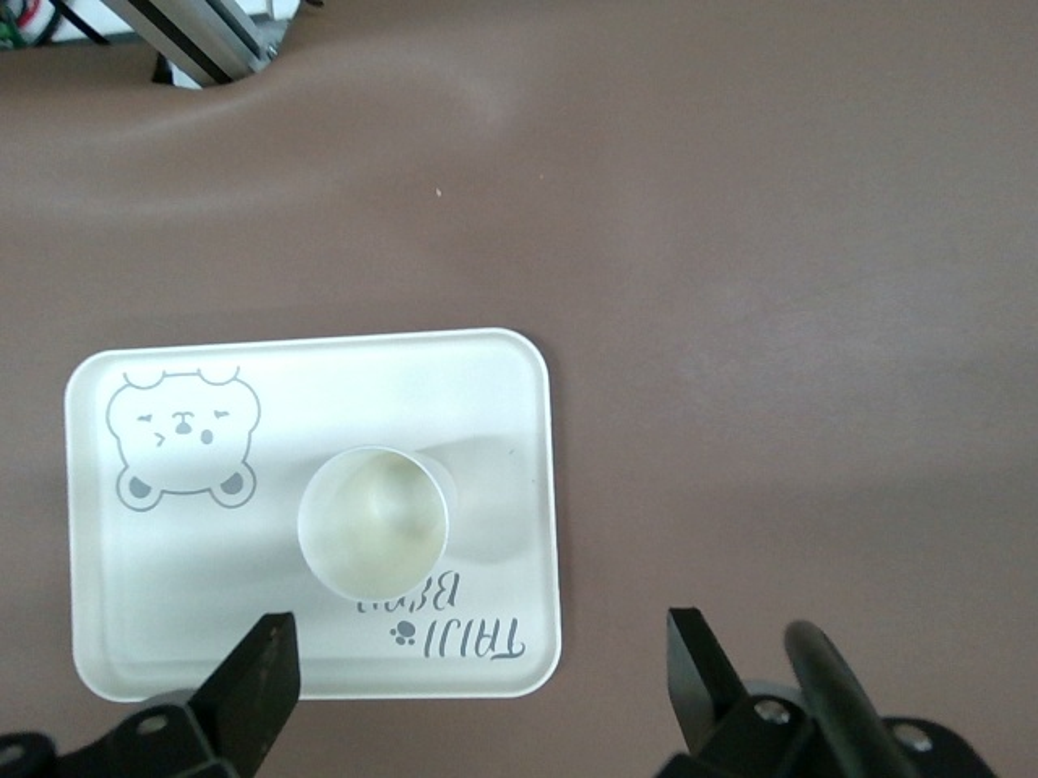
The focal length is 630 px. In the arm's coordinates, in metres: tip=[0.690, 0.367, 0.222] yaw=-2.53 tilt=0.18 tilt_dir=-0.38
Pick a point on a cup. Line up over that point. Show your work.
Cup: pixel (377, 506)
Where the gripper would land: (537, 501)
Gap right in the image ≈ -0.099 m
Gap up in the image ≈ -0.002 m
Image right, in the arm's axes = (cos(yaw), sin(yaw)) = (cos(-2.53), sin(-2.53)) = (-0.819, -0.574)
Image up, in the arm's axes = (-sin(yaw), cos(yaw)) = (0.574, -0.819)
Move = gap right × image right + gap up × image up = -0.099 × (-0.819, -0.574) + (-0.002) × (0.574, -0.819) = (0.080, 0.058) m
New position = tip + move = (0.690, 0.367) + (0.080, 0.058) = (0.770, 0.425) m
Length of the move = √(0.080² + 0.058²) = 0.099 m
Lined up before the move (within 0.02 m)? 0.099 ≥ 0.02, so no
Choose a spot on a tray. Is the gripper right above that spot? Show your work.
Tray: pixel (200, 444)
Where the gripper would land: (537, 501)
Gap right in the image ≈ -0.214 m
Gap up in the image ≈ 0.036 m
Image right, in the arm's axes = (cos(yaw), sin(yaw)) = (cos(-2.53), sin(-2.53)) = (-0.819, -0.574)
Image up, in the arm's axes = (-sin(yaw), cos(yaw)) = (0.574, -0.819)
Move = gap right × image right + gap up × image up = -0.214 × (-0.819, -0.574) + 0.036 × (0.574, -0.819) = (0.196, 0.093) m
New position = tip + move = (0.690, 0.367) + (0.196, 0.093) = (0.886, 0.460) m
Length of the move = √(0.196² + 0.093²) = 0.217 m
Lined up (within 0.02 m)? 0.217 ≥ 0.02, so no
